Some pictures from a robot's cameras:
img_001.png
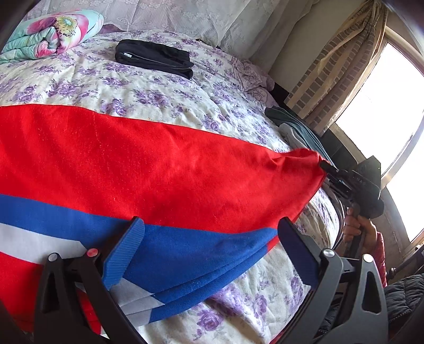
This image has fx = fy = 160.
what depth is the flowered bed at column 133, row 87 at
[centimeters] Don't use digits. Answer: Twenty-four centimetres
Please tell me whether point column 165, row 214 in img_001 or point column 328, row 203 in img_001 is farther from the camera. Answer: Point column 328, row 203 in img_001
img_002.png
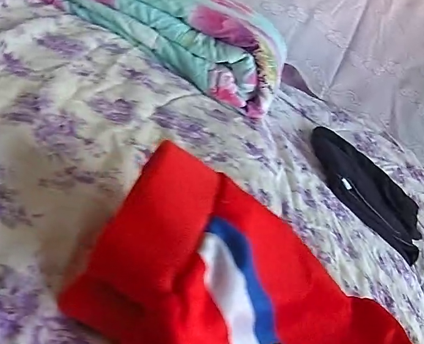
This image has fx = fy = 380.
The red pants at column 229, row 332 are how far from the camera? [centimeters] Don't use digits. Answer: Fifteen centimetres
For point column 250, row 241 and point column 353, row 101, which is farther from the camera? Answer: Point column 353, row 101
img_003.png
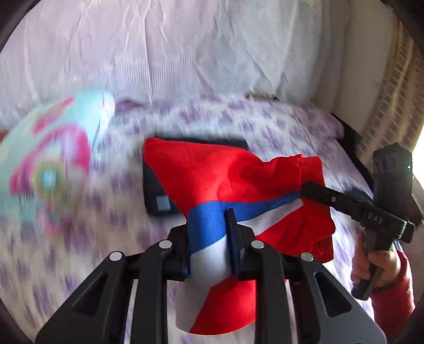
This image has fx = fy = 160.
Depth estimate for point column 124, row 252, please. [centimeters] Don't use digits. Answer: Twenty-two centimetres
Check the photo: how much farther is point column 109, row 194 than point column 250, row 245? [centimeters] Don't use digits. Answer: Twenty-two centimetres
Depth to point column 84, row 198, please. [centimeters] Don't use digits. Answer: Twenty-seven centimetres
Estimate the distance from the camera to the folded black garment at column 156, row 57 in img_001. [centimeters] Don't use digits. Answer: Thirty-eight centimetres
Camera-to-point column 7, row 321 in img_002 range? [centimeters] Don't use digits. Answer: Twelve centimetres
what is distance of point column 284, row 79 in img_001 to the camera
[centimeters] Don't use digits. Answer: Eighty-six centimetres
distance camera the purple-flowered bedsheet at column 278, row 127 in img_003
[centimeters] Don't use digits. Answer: Fifty-four centimetres
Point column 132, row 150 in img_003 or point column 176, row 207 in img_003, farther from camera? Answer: Point column 132, row 150 in img_003
